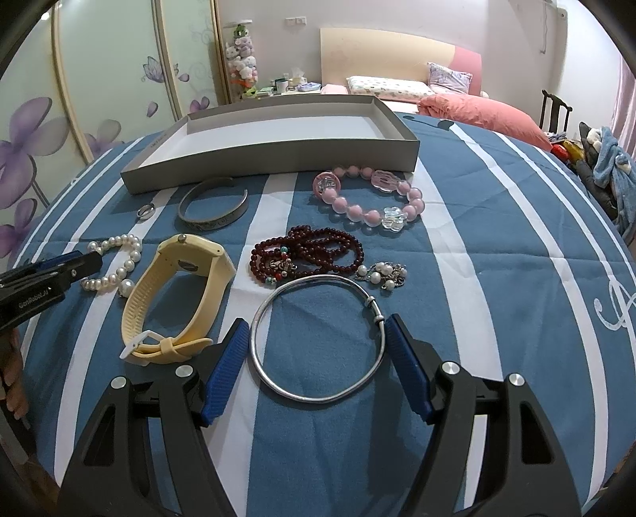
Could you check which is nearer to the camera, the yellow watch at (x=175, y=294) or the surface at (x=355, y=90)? the yellow watch at (x=175, y=294)
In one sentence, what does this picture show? A gripper is positioned over a blue and white striped cloth where several bracelets, a ring and a pale yellow watch are laid out in front of a shallow grey box.
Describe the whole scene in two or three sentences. Jewellery and a pale yellow watch lie on a surface covered with a blue and white striped cloth, with an open grey box behind them and black gripper jaws with blue tips in the foreground. Behind the surface is a bedroom with a bed that has a cream and pink headboard and pink bedding. On the left are pale green panels decorated with purple flowers and butterflies.
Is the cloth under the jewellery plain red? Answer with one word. No
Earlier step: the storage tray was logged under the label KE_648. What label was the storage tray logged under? KE_648
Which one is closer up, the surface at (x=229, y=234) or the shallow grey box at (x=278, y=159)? the surface at (x=229, y=234)
